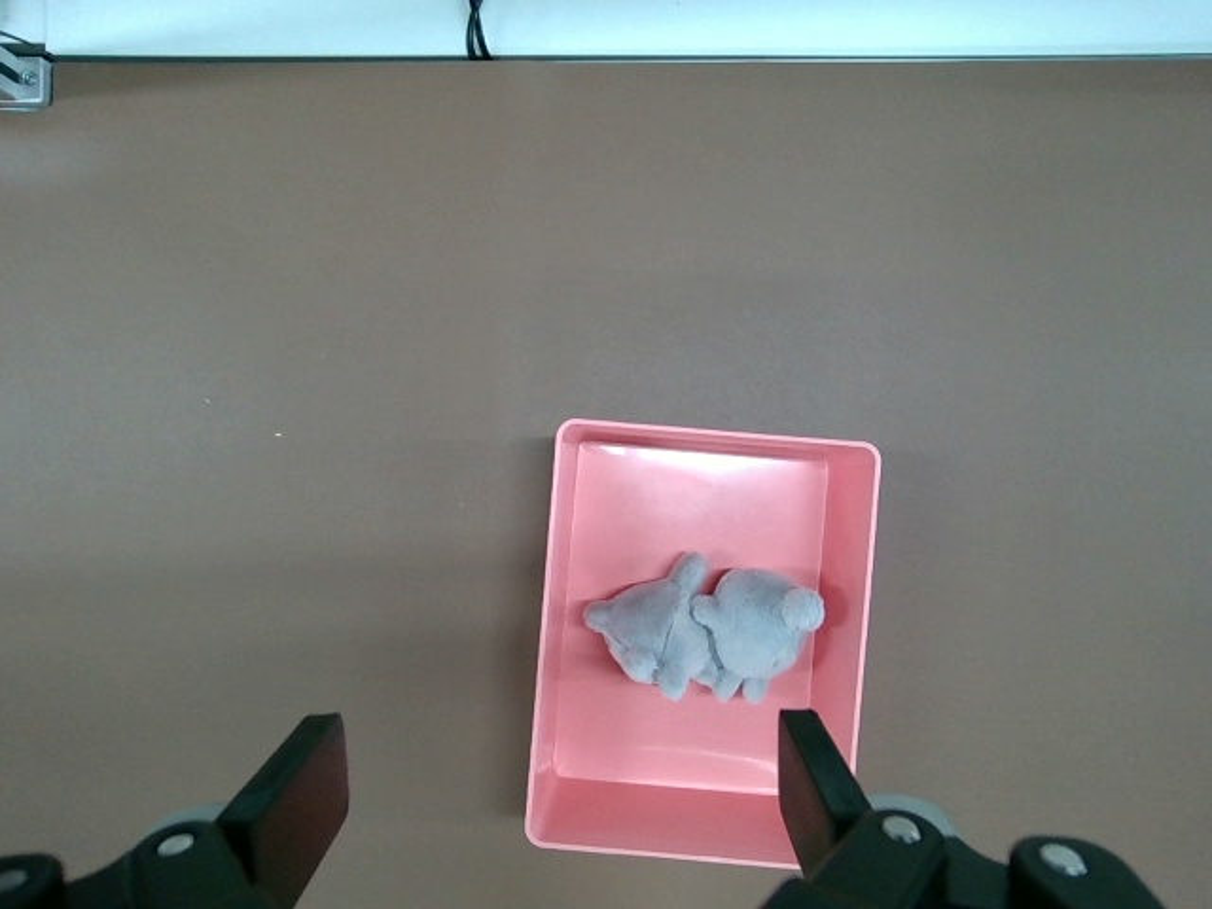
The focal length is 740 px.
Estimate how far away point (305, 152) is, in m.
0.644
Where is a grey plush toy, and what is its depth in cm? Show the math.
Position in the image: (760, 616)
Edges: (699, 680), (788, 580)
Size in pixels = √((788 - 699)² + (680 - 580)²) = 134 px
True size ≈ 10.9 cm
Depth = focal length · true size / size in pixels = 740 · 10.9 / 134 = 60.2 cm
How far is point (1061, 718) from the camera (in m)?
0.627
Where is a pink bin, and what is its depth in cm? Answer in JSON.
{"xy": [637, 771], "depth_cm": 63.7}
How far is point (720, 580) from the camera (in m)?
0.636
